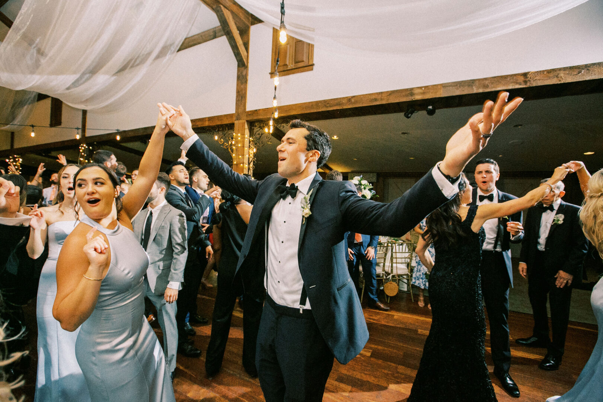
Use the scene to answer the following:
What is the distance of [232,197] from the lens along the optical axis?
2.44 m

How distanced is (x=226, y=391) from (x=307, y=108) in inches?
162

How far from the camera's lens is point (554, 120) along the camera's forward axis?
4984 millimetres

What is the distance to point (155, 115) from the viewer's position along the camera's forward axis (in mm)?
6730

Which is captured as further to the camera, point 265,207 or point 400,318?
point 400,318

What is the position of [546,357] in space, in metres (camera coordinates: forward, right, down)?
(2.69, 2.38, 1.52)

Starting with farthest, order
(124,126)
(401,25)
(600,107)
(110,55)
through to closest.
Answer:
1. (124,126)
2. (600,107)
3. (110,55)
4. (401,25)

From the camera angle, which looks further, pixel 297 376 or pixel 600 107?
pixel 600 107

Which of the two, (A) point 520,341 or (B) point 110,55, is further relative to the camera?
(A) point 520,341

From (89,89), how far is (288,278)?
10.2 ft

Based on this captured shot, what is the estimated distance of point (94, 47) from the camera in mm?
2160

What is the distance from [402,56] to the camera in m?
4.11

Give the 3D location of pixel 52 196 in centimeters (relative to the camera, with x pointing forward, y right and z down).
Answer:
(484, -434, -7)

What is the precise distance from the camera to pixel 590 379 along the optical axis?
1096 mm

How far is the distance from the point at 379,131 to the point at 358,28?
469 centimetres

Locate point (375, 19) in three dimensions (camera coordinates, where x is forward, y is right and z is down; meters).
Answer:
(1.70, 0.46, -1.11)

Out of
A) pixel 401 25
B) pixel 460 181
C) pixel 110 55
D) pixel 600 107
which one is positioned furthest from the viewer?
pixel 600 107

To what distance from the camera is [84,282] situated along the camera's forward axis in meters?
0.99

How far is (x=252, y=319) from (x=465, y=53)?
4.20m

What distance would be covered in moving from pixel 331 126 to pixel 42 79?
15.4 ft

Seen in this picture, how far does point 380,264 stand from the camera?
15.6 feet

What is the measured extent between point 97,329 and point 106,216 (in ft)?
1.56

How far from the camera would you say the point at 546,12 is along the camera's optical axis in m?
1.52
